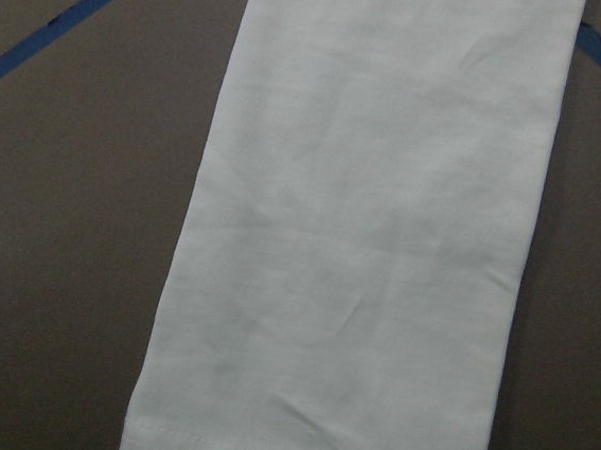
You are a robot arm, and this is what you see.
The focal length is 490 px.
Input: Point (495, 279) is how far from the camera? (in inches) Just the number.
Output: 6.7
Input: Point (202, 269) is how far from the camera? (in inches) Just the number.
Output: 7.3
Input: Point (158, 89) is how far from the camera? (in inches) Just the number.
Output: 8.2
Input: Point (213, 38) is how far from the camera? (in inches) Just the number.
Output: 8.2
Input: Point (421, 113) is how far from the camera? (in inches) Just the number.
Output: 7.4
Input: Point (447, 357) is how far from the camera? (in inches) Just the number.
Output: 6.6
